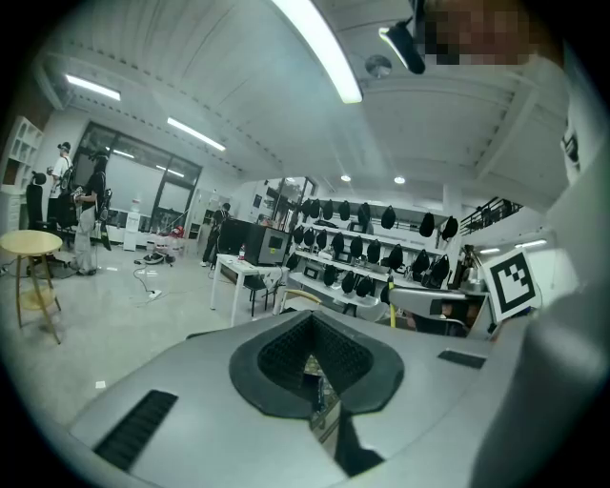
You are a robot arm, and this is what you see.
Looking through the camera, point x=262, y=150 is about 104.1 in away.
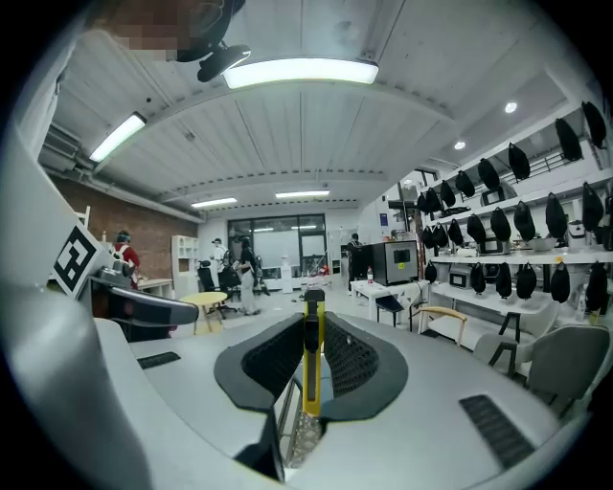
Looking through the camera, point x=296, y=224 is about 183.1 in away.
